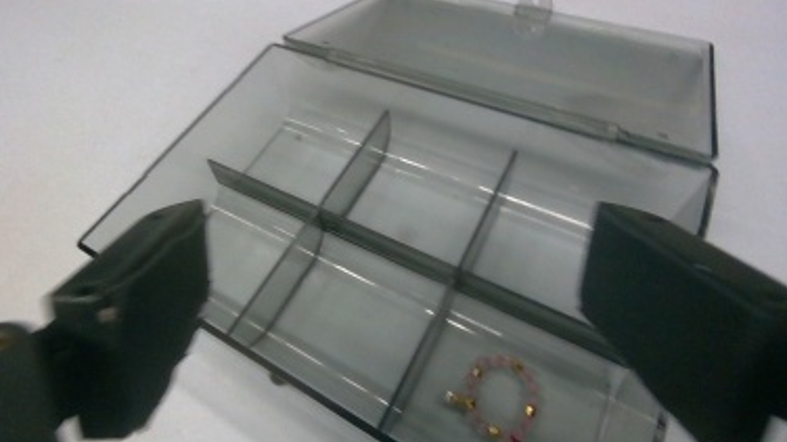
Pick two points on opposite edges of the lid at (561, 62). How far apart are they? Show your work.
Real size ≈ 20.6 cm
Endpoints: (354, 2), (712, 106)
Size in the image = √((712 - 354)² + (106 - 2)²) = 373 px
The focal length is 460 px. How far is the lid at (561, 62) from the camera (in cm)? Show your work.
Distance = focal length · real size / size in the image = 460 · 20.6 / 373 = 25.4 cm
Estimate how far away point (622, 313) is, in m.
0.08
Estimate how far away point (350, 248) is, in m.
0.19
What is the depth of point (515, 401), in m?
0.15
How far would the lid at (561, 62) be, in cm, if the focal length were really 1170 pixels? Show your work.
Distance = focal length · real size / size in the image = 1170 · 20.6 / 373 = 64.6 cm
